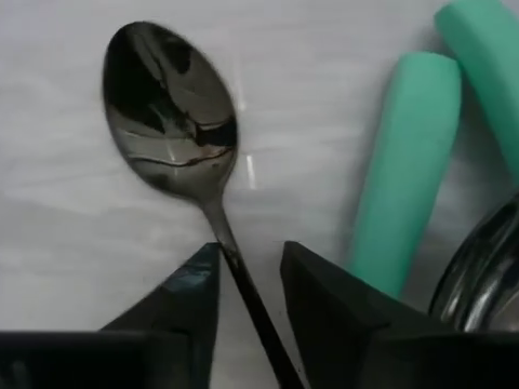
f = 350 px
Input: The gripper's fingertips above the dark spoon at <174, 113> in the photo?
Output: No
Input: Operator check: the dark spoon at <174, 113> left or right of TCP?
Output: Left
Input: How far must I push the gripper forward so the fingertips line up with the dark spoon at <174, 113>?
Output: 0.3 inches
